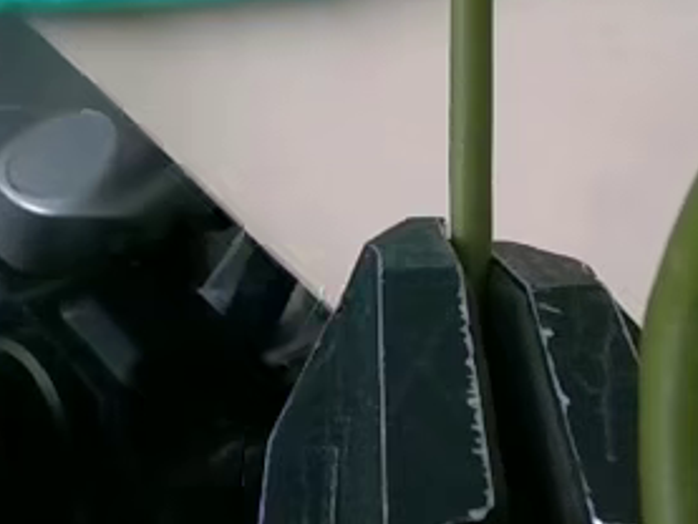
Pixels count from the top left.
Q1. How much depth separates the spot at pixel x=76, y=308 from the spot at pixel x=51, y=263 (centimetres)?
A1. 6.3 centimeters.

Q2. Guess how far the spot at pixel x=532, y=351 is from the lens. [centimetres]
A2. 6.9 centimeters.

Q3. Estimate depth: the spot at pixel x=268, y=66. [centimetres]
A3. 20.4 centimeters.

Q4. Is the spot at pixel x=61, y=207 in front of the spot at pixel x=343, y=177, as seen from the camera?
A4. No.

Q5. What's the distance to the spot at pixel x=369, y=190 from the camera position (centimetres)?
A5. 18.8 centimeters.

Q6. Measure the straight-line distance from the spot at pixel x=343, y=177 to the spot at pixel x=268, y=66. [centimetres]
A6. 3.1 centimeters.

Q7. Please give distance of the spot at pixel x=51, y=263 from the spot at pixel x=369, y=190. [centimetres]
A7. 28.8 centimeters.

